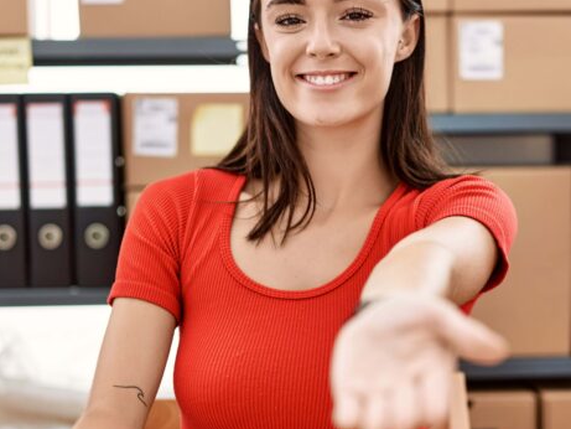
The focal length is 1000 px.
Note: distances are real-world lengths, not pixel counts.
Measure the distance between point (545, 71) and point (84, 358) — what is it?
1.10 metres

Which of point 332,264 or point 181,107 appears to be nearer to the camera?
point 332,264

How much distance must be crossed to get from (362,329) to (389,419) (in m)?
0.08

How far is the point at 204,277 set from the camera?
49.1 inches

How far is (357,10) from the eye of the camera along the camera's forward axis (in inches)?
48.6

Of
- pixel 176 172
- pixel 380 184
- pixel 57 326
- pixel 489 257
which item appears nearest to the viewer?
pixel 489 257

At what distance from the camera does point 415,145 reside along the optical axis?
133 cm

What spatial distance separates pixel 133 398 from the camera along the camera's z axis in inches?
44.5

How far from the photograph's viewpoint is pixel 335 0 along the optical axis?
1.22 m

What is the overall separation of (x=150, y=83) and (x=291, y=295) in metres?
1.21

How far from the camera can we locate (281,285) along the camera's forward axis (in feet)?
4.02

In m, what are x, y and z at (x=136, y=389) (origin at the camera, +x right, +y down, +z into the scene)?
(-0.17, 0.20, 1.14)

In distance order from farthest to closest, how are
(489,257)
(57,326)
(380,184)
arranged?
(57,326)
(380,184)
(489,257)

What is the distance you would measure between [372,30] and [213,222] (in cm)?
31

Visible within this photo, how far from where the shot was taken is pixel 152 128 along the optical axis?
6.21 feet

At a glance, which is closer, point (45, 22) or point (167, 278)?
point (167, 278)

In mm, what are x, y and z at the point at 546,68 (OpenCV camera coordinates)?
(506, -281, 1940)

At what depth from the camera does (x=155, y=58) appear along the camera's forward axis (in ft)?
6.63

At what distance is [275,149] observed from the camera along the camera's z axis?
133 cm

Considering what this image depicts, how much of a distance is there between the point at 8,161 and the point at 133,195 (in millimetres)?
233

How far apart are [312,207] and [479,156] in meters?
0.86

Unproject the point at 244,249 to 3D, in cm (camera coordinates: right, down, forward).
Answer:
(-5, 4, 127)

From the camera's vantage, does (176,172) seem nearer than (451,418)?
No
